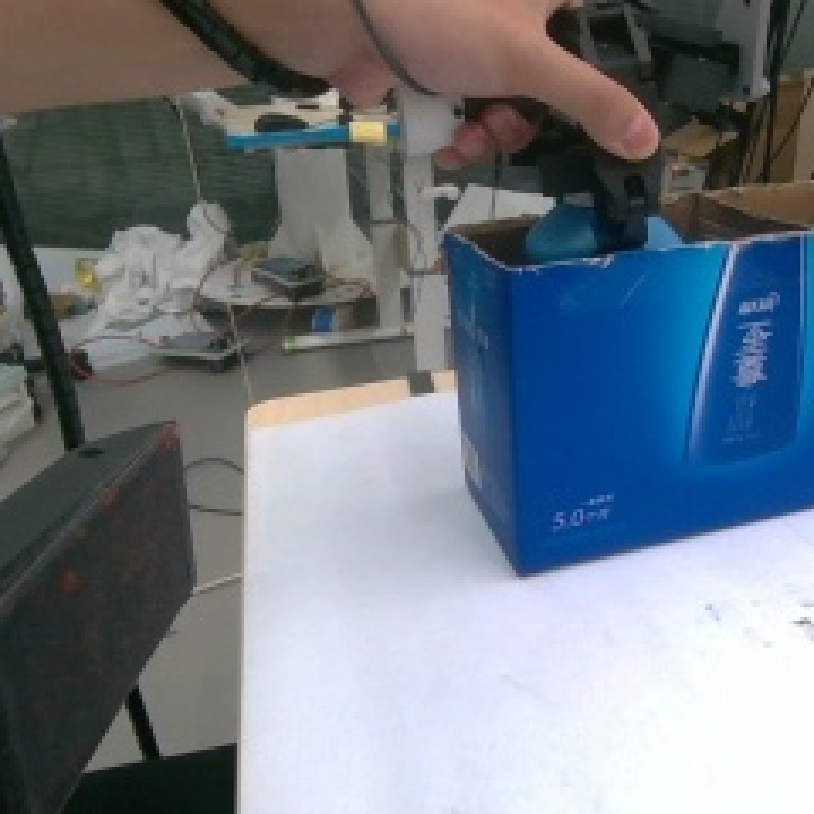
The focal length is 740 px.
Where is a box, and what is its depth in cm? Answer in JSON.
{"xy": [696, 381], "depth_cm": 39.7}
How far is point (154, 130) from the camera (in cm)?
325.2
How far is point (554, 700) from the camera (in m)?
0.353
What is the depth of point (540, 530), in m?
0.418
